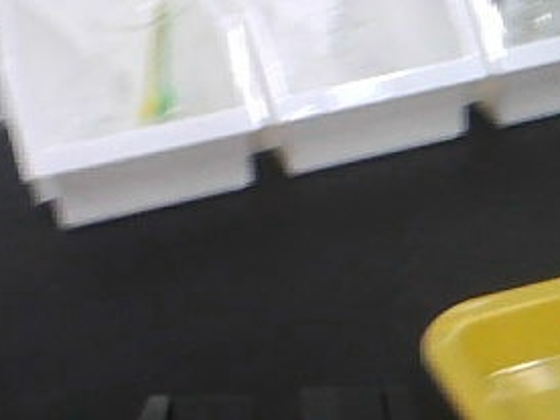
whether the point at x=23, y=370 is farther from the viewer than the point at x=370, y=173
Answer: No
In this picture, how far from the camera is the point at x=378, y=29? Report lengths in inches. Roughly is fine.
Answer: 32
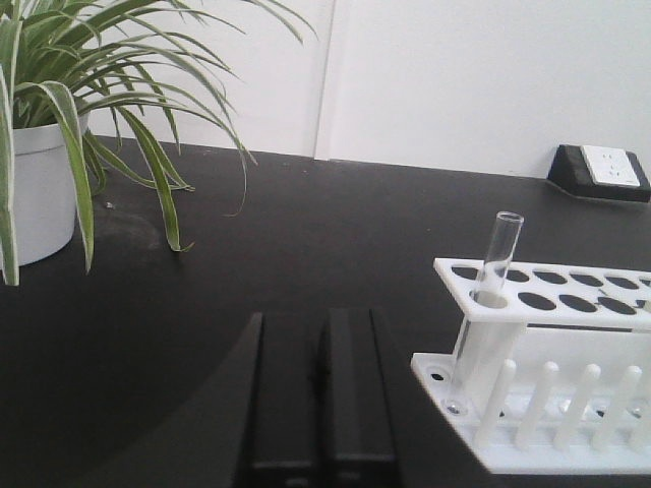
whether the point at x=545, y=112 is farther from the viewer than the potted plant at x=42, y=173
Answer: Yes
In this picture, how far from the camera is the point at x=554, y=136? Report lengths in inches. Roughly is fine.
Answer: 36
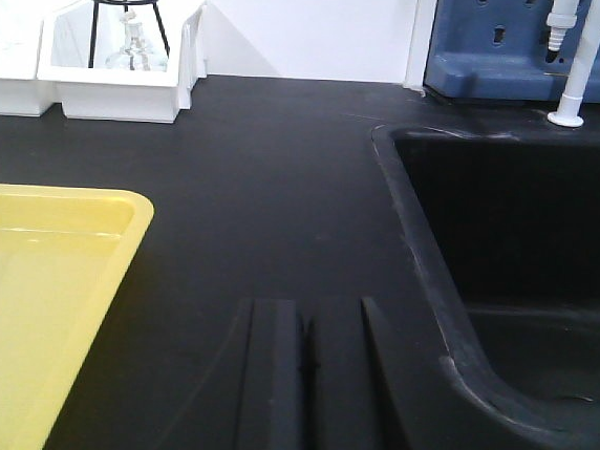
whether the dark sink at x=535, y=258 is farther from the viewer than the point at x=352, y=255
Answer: Yes
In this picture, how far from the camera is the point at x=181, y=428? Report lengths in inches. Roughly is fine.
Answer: 3
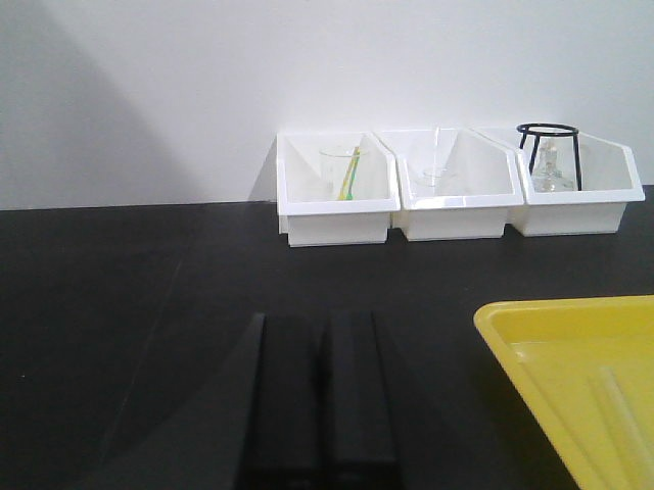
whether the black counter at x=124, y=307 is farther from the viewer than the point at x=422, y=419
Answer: Yes
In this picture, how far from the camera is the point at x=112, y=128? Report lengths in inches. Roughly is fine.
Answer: 32
